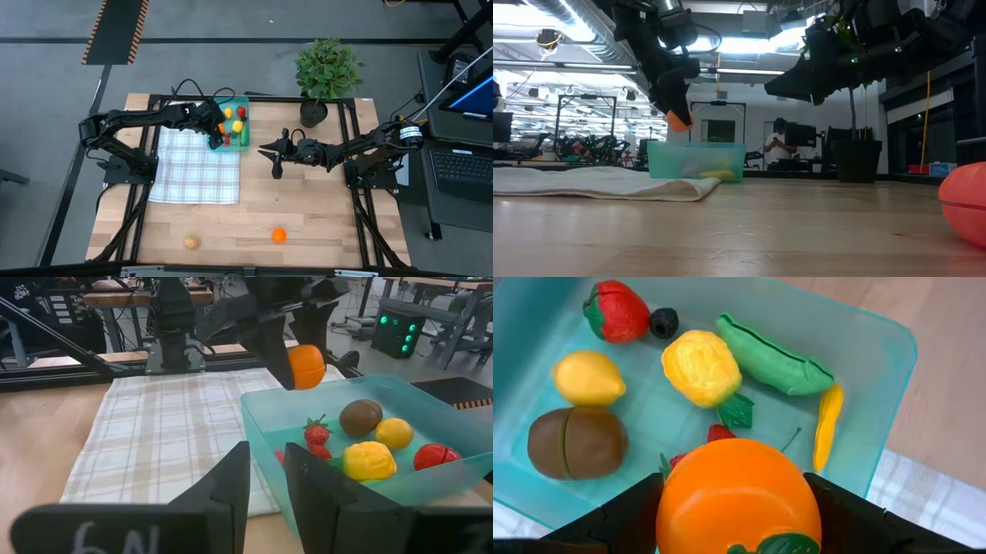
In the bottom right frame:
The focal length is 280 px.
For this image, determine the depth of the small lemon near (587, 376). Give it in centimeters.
The camera is 18.8 cm from the small lemon near (587, 376).
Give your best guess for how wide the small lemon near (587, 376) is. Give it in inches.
Approximately 1.7 in.
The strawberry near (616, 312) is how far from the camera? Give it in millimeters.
Approximately 203 mm.
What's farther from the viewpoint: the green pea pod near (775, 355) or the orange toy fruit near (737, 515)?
The green pea pod, by depth.
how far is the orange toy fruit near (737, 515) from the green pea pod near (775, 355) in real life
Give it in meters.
Roughly 0.158 m.
